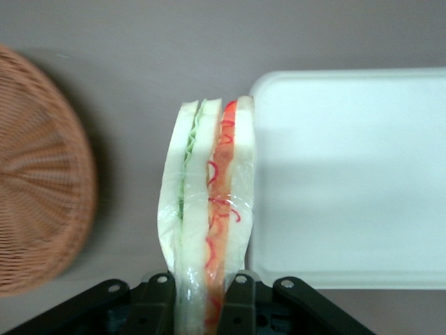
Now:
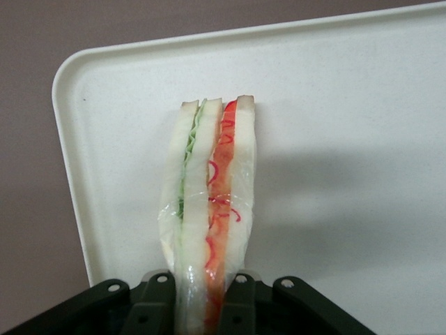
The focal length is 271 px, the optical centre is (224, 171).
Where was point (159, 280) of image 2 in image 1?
on the gripper
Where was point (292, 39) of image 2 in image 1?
[405, 79]
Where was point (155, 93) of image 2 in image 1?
[313, 103]
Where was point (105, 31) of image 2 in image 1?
[287, 60]
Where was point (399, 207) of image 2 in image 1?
out of view
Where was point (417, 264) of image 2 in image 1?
out of view
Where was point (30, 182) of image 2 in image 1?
hidden
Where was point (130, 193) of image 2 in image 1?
[284, 166]
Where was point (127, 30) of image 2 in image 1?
[302, 61]
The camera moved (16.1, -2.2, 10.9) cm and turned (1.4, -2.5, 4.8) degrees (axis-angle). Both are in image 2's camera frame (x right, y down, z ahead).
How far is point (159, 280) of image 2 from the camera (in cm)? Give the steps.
Match in image 1: it moves with the camera, so can't triangulate
Estimated depth: about 11.8 cm
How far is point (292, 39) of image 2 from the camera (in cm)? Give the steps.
Match in image 1: (405, 79)
Lens distortion: small
Without the rotation = (405, 79) rotated by (-1.4, 2.5, -4.8) degrees = (413, 68)
Parallax in x = 413 - 292 = 121 px
Pixels from centre = 413 - 224 = 189 px
Depth = (focal length * move right - pixels from centre * move ahead) / parallax = (271 * 16.1 - 189 * 10.9) / 121 = (4363.1 - 2060.1) / 121 = 2303 / 121 = 19.0 cm
